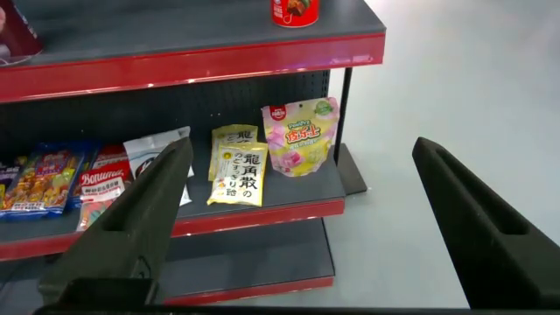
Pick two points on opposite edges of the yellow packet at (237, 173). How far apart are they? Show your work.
True size: about 12.2 cm
Edges: (216, 171), (263, 177)
Apparent size = sqrt((263 - 216)^2 + (177 - 171)^2) = 47 px
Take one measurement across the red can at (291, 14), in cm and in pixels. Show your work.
True size: about 6.2 cm
Edges: (272, 14), (318, 14)
Apparent size = 318 - 272 = 46 px
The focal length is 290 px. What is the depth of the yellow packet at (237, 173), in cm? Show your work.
Distance = focal length * true size / apparent size = 290 * 12.2 / 47 = 75.3 cm
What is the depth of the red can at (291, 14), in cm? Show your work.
Distance = focal length * true size / apparent size = 290 * 6.2 / 46 = 39.1 cm
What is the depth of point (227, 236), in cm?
107.9
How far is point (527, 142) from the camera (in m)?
1.509
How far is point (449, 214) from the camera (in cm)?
10.1
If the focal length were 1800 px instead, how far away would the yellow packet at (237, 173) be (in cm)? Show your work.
Distance = focal length * true size / apparent size = 1800 * 12.2 / 47 = 467.2 cm
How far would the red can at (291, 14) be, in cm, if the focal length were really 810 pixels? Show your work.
Distance = focal length * true size / apparent size = 810 * 6.2 / 46 = 109.2 cm
